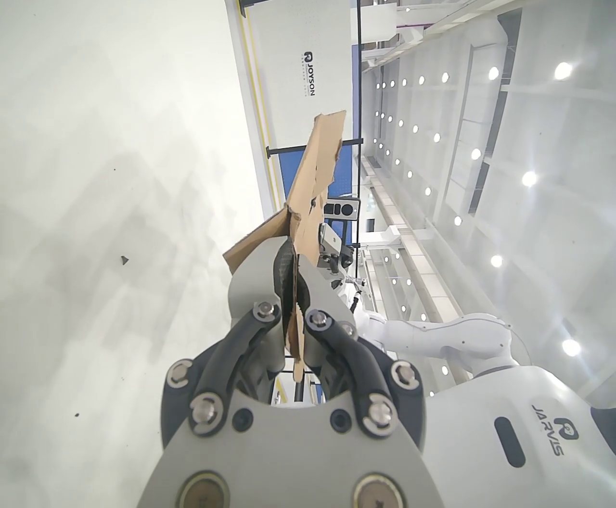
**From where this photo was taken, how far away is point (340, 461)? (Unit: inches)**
Roughly 2.0 inches.

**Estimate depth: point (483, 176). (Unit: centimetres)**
Depth: 459.0 centimetres.

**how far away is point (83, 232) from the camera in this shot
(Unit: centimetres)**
Its depth is about 16.2 centimetres.

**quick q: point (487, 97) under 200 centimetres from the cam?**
no

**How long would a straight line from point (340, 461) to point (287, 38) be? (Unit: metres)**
Straight line: 3.171 metres.

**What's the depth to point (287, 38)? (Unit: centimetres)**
Approximately 223.4 centimetres.

